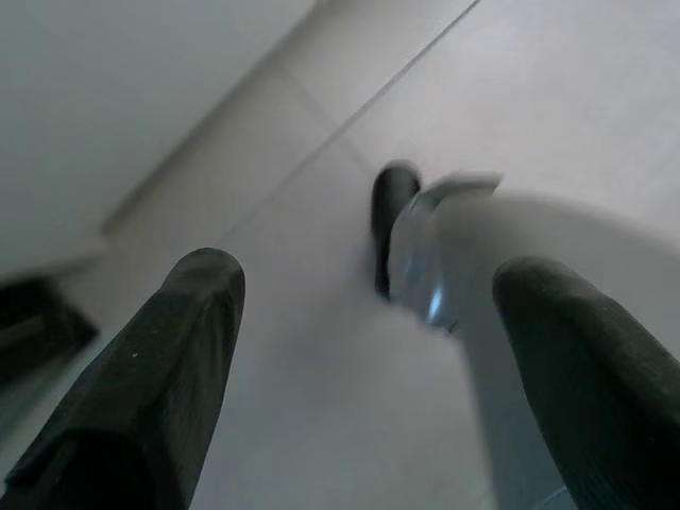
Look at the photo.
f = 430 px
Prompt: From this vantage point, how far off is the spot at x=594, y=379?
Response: 6.8cm.

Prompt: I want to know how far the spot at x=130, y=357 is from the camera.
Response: 6.2cm.

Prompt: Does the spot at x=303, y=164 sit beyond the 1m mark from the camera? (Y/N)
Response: N.

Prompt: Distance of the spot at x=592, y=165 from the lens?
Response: 57.8cm.

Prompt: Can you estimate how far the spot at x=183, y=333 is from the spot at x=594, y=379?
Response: 6.5cm.

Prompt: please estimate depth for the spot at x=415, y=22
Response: 56.5cm.

